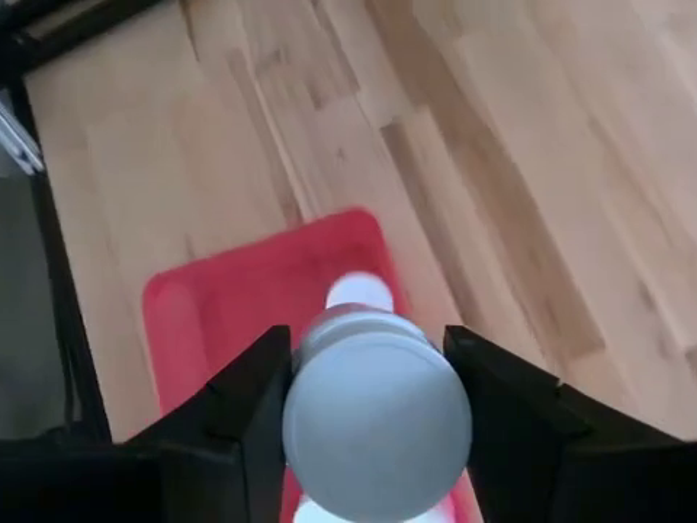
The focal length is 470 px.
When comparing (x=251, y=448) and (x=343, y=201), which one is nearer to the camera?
(x=251, y=448)

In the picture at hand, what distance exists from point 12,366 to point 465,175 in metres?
1.602

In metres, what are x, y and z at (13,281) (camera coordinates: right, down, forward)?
(-1.086, 0.064, 1.473)

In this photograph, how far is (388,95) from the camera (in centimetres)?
40.9

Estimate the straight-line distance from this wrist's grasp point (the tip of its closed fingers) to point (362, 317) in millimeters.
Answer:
17

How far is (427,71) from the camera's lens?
405mm

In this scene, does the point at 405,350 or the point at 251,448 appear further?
the point at 405,350

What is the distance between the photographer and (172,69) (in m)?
0.454

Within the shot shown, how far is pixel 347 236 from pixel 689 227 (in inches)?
9.78

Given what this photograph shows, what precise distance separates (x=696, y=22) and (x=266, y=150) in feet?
1.169

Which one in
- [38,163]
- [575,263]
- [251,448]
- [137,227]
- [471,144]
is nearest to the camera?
[251,448]

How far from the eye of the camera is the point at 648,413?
13.20 inches

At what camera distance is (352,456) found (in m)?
0.086

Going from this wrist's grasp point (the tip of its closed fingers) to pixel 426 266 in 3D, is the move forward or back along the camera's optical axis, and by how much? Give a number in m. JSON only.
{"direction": "forward", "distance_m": 0.270}

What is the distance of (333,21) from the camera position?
0.430m

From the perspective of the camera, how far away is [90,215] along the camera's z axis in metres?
0.445

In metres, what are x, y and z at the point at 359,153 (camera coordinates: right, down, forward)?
(0.009, -0.093, 0.405)

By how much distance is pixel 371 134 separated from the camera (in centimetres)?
40.6

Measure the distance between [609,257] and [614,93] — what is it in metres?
0.131

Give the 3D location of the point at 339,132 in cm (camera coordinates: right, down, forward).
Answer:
(-0.9, -11.2, 41.1)

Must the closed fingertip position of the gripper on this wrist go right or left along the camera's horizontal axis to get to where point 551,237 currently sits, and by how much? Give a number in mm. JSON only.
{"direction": "right", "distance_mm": 148}

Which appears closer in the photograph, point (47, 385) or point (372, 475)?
point (372, 475)

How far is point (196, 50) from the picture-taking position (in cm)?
45.2

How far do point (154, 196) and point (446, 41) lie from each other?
0.297 m

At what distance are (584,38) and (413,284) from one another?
24.3 centimetres

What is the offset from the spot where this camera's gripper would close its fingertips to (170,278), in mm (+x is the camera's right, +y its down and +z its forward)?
(-139, -6, 238)

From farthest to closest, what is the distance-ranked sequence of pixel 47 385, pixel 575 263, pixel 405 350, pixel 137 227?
pixel 47 385
pixel 137 227
pixel 575 263
pixel 405 350
